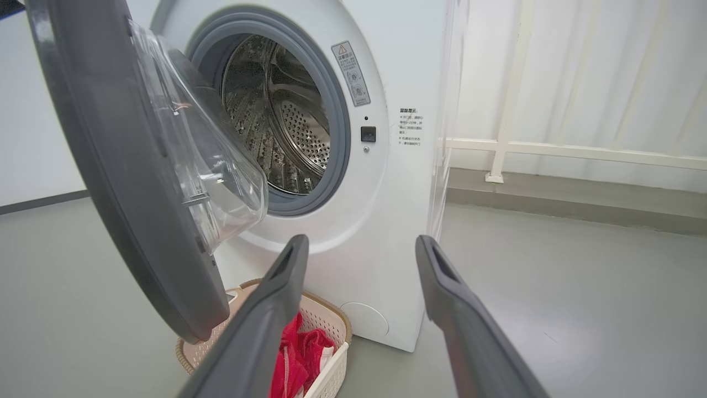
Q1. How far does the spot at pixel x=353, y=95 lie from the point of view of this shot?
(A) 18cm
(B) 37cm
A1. (B) 37cm

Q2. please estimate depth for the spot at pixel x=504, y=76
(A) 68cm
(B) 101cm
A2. (B) 101cm

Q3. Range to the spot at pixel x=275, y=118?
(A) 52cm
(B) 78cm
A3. (B) 78cm

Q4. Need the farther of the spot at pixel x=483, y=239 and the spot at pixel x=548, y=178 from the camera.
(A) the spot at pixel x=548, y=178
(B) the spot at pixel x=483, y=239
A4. (A) the spot at pixel x=548, y=178

